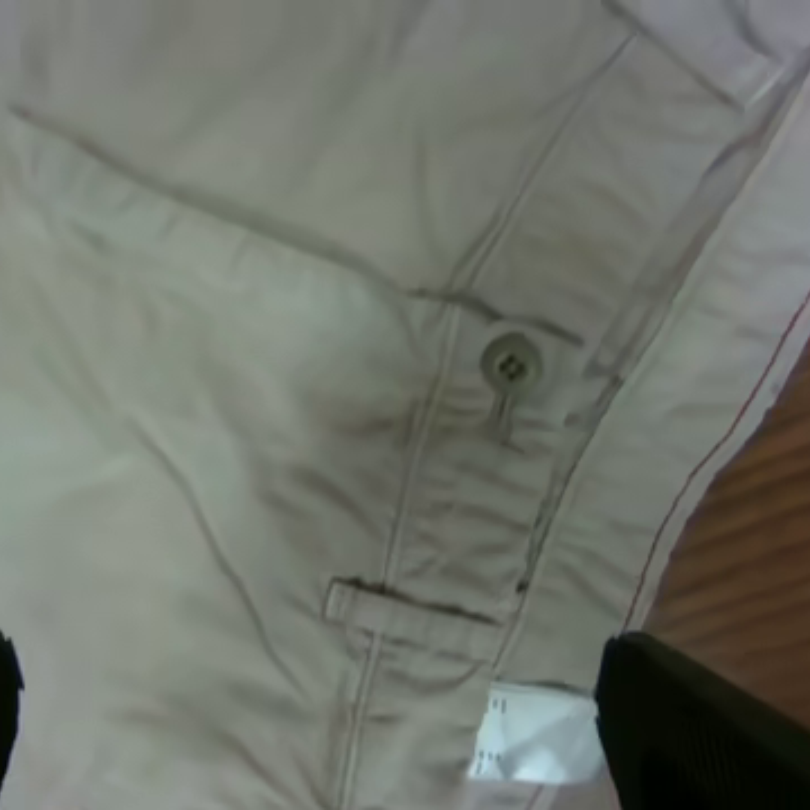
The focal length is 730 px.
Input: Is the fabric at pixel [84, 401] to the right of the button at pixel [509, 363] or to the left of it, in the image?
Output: left
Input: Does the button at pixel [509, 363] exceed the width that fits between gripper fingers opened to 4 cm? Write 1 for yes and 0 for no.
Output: 0
